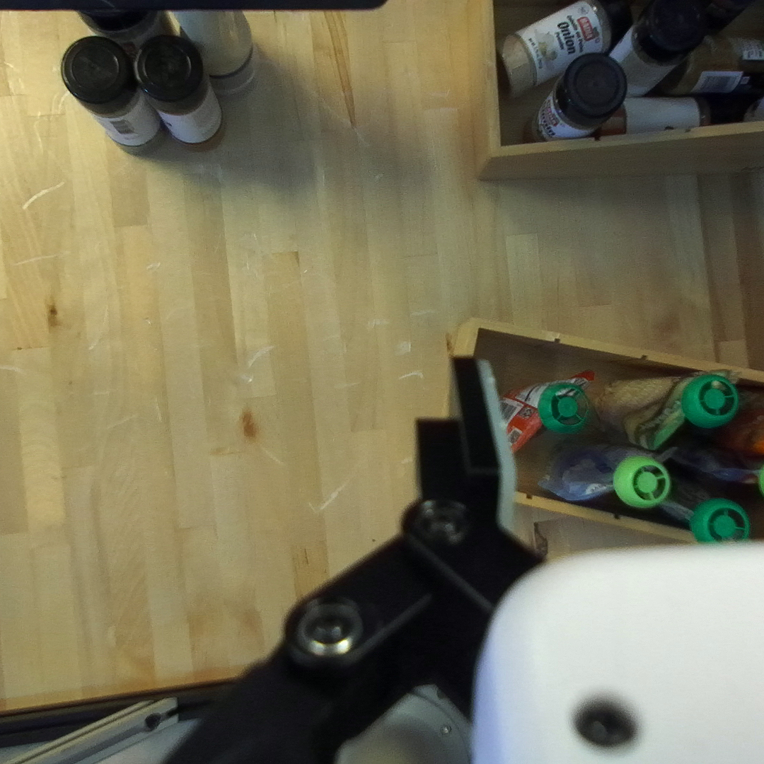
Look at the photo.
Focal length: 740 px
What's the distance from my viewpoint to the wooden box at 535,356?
roughly 60.6 cm
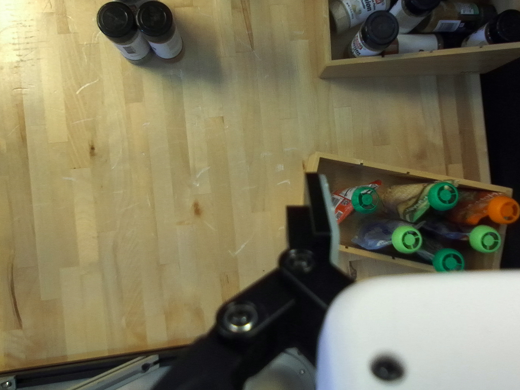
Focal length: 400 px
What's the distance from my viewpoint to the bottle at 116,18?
roughly 47.8 cm
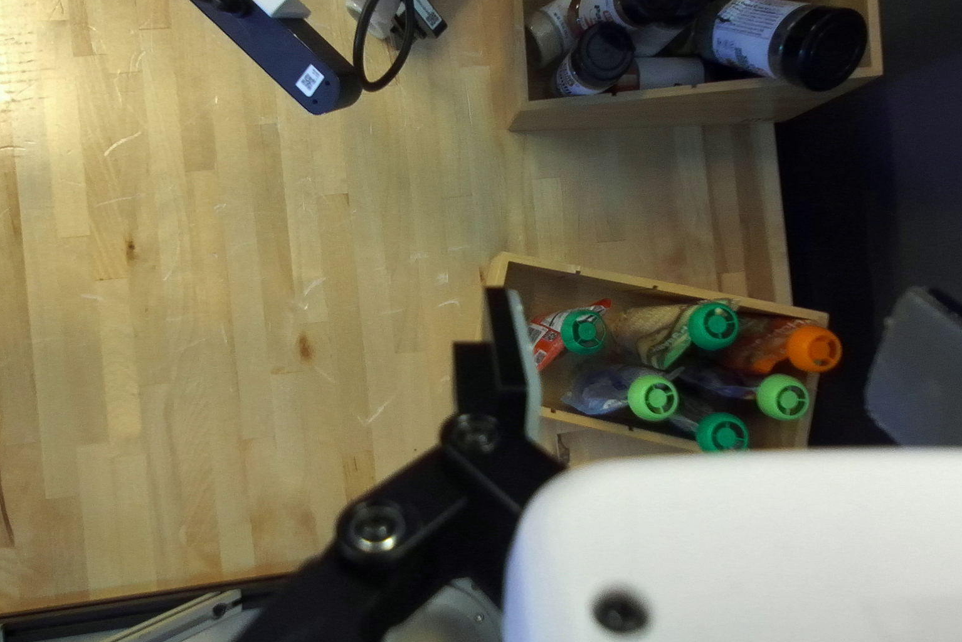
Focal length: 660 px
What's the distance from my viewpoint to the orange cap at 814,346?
roughly 45.0 cm
